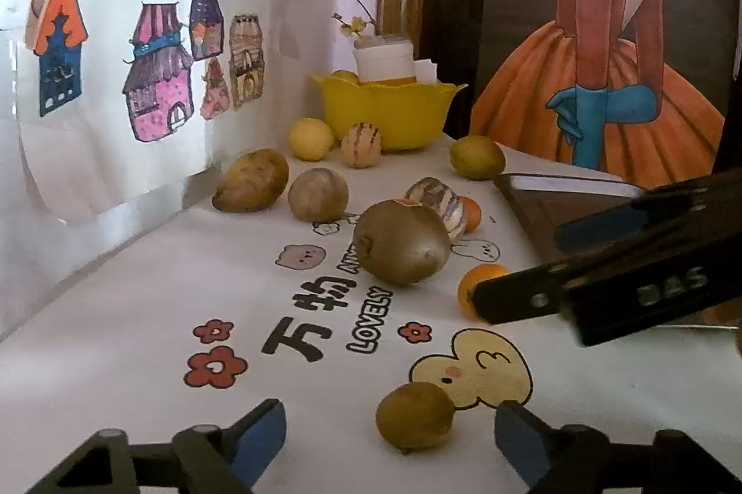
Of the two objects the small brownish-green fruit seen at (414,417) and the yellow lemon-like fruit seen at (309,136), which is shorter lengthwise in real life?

small brownish-green fruit

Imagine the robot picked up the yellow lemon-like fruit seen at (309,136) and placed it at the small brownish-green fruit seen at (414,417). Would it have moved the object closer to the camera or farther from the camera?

closer

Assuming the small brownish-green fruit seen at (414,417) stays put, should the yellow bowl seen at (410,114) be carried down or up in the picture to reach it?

down

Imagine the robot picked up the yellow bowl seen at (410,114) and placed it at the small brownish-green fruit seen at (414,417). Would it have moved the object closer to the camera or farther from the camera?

closer

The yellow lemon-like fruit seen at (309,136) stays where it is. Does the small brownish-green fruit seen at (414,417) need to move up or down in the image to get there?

up

